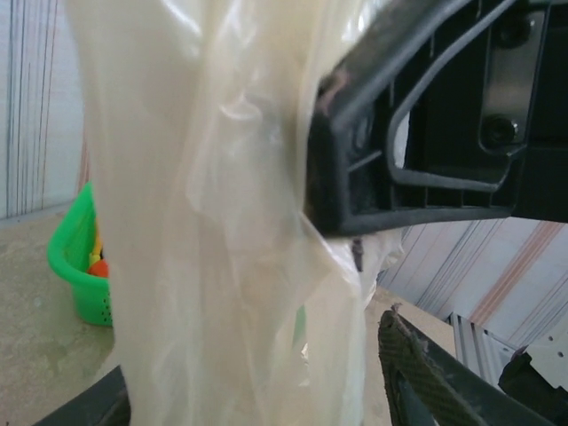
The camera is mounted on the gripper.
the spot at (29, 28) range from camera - 45.5 centimeters
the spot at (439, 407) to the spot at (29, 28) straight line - 60.2 centimeters
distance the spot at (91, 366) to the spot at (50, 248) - 13.5 centimeters
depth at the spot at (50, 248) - 36.7 centimeters
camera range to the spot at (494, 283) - 72.0 centimeters
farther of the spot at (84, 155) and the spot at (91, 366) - the spot at (84, 155)
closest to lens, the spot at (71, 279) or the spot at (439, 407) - the spot at (439, 407)
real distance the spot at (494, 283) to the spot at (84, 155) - 85.1 centimeters
